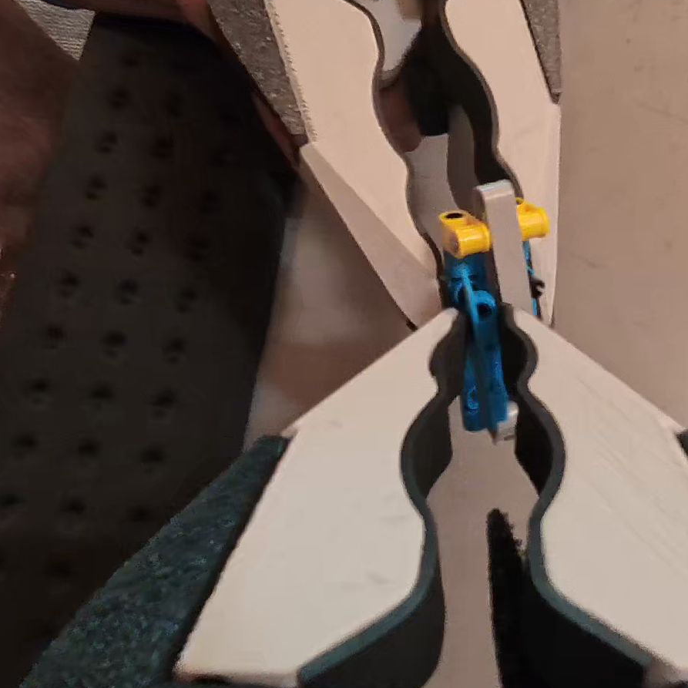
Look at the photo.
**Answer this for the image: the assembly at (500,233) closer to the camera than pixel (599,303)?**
Yes

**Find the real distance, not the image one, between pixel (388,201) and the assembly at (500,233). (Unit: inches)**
About 1.3 in

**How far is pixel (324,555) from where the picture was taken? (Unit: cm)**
About 7.7 cm

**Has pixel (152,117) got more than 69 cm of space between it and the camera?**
No

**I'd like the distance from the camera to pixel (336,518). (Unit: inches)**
About 3.2 in

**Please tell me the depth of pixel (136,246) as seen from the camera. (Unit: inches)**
About 11.0 in

